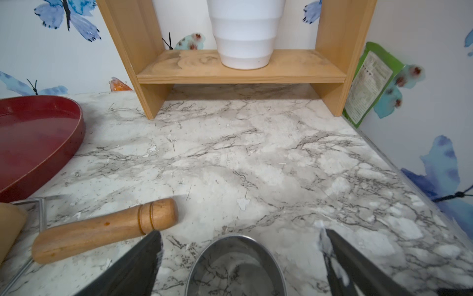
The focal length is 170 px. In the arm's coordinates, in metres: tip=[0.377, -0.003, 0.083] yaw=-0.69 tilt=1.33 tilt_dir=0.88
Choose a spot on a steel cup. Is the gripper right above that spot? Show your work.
Steel cup: at (235, 266)
Where the gripper would land: (238, 279)
Error right in the image ≈ -0.003 m
Error up in the image ≈ 0.009 m
Image right, in the arm's axes = (cos(yaw), sin(yaw)) = (cos(-0.69), sin(-0.69)) = (0.771, -0.637)
Image up, in the arm's axes = (-sin(yaw), cos(yaw)) = (0.637, 0.771)
Move = error right × image right + error up × image up = -0.003 × (0.771, -0.637) + 0.009 × (0.637, 0.771) = (0.003, 0.009) m
Goal = tip + move = (0.377, -0.003) + (0.003, 0.009) = (0.380, 0.006) m
Length of the move = √(0.003² + 0.009²) = 0.009 m
Lined up (within 0.02 m)? 0.009 < 0.02, so yes
